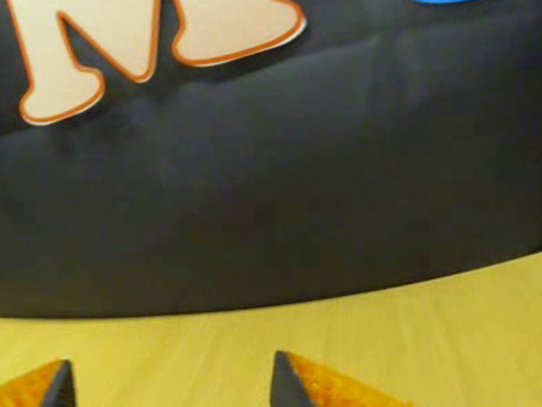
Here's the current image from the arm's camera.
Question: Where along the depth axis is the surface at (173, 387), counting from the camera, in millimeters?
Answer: Maybe 418 mm.

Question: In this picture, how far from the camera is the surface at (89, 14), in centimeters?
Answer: The camera is 46.1 cm from the surface at (89, 14).

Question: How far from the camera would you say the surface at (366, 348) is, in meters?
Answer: It's roughly 0.421 m from the lens.

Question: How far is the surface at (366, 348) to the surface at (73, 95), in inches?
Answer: The distance is about 18.8 in.

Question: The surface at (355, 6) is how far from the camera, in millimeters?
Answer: Maybe 448 mm.

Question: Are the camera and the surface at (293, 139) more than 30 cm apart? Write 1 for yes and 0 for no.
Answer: 1

